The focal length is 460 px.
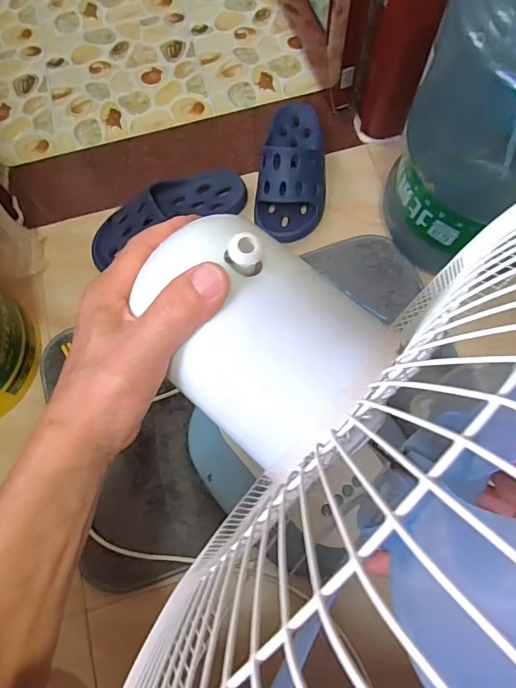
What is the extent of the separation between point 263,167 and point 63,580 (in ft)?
2.122

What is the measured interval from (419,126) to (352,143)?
0.894 ft

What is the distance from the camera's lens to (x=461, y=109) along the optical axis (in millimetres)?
497

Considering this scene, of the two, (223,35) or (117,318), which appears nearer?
(117,318)

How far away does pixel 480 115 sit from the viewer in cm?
49.5

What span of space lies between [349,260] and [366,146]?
8.98 inches

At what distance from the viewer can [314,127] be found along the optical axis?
2.617 ft

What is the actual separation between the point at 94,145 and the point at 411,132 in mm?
571

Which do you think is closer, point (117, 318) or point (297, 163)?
point (117, 318)

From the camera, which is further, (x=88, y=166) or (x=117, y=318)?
(x=88, y=166)

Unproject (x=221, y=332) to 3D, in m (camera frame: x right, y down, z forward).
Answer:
(-0.020, -0.006, 0.250)

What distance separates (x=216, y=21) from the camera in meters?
0.937

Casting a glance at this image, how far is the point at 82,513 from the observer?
0.837ft

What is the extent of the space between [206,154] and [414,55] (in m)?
0.365

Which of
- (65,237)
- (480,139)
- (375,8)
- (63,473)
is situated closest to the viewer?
(63,473)

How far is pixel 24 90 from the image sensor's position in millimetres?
892

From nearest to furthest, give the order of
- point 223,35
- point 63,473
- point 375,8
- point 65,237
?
point 63,473, point 375,8, point 65,237, point 223,35

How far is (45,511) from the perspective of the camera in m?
0.237

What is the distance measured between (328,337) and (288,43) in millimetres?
881

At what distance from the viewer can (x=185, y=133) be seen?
0.837 meters

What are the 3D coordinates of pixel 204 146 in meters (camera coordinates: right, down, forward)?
(-0.096, -0.358, 0.826)

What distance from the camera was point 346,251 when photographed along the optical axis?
754 millimetres

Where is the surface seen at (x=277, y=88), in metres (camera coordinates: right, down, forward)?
(0.038, -0.490, 0.870)
